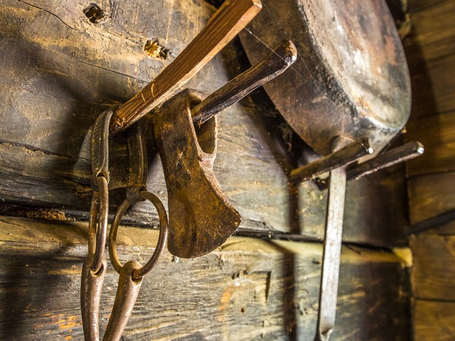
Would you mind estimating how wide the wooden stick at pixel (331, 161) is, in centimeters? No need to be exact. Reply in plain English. About 2 cm, judging by the image.
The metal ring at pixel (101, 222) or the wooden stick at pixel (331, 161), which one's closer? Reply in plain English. The nearer one is the metal ring.
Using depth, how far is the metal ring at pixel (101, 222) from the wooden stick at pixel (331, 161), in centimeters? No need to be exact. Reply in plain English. My estimate is 33 cm.
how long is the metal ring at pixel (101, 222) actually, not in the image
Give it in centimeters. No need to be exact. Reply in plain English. 9 cm.
